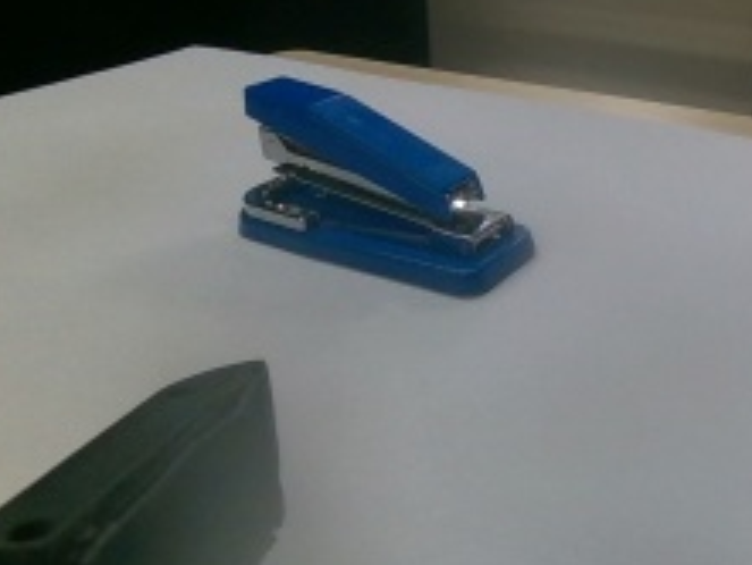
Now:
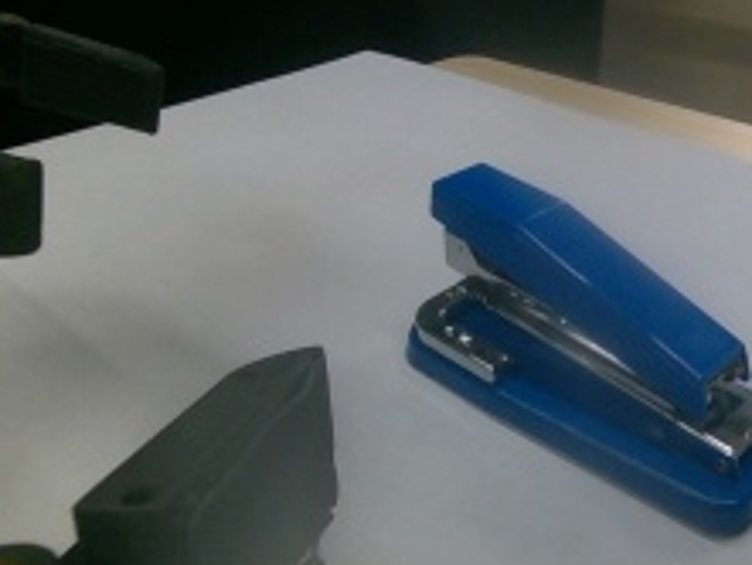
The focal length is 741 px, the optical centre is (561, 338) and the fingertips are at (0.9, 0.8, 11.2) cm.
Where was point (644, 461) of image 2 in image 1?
[411, 256]
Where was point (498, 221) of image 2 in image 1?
[295, 108]
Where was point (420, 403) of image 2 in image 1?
[249, 258]
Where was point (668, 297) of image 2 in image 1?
[422, 146]
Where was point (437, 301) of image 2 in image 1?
[260, 187]
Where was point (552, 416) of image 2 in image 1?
[349, 245]
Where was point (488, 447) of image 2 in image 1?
[301, 275]
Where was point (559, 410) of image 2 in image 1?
[355, 240]
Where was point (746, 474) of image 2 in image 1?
[483, 253]
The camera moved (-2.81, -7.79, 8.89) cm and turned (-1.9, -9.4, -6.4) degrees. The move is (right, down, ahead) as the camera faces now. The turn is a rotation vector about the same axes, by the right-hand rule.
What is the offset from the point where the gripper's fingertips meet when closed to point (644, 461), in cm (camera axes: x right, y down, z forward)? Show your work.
Match in image 1: (411, 256)
Lens distortion: small
Corrected for the turn = (411, 256) rotated by (1.9, 9.4, 6.4) degrees = (545, 223)
Shift in y = 223 − 461 = -238 px
Pixels from centre = 223 − 338 = -115 px
Depth = (focal length × move down − pixels from centre × move ahead) / shift = (741 × (-7.79) − (-115) × 8.89) / (-238) = (-5772.39 − (-1022.35)) / (-238) = -4750.04 / (-238) = 20.0 cm
Right of the camera = (x − centre x) × depth / focal length = (644 − 561) × 20.0 / 741 = 2.2 cm
Down from the camera = (y − centre y) × depth / focal length = (461 − 338) × 20.0 / 741 = 3.3 cm
From the fingertips = (right, down, depth) − fingertips = (2.2, 3.3, 20.0) − (0.9, 0.8, 11.2) = (1.3, 2.5, 8.8) cm
Between the fingers? no
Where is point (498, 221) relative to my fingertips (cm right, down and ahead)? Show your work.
Match in image 1: (295, 108)
Lens distortion: small
Corrected for the turn = (295, 108) rotated by (1.9, 9.4, 6.4) degrees = (451, 70)
Shift in y = 70 − 221 = -151 px
Pixels from centre = 70 − 338 = -268 px
Depth = (focal length × move down − pixels from centre × move ahead) / shift = (741 × (-7.79) − (-268) × 8.89) / (-151) = (-5772.39 − (-2382.52)) / (-151) = -3389.87 / (-151) = 22.4 cm
Right of the camera = (x − centre x) × depth / focal length = (498 − 561) × 22.4 / 741 = -1.9 cm
Down from the camera = (y − centre y) × depth / focal length = (221 − 338) × 22.4 / 741 = -3.5 cm
From the fingertips = (right, down, depth) − fingertips = (-1.9, -3.5, 22.4) − (0.9, 0.8, 11.2) = (-2.8, -4.3, 11.2) cm
Between the fingers? no
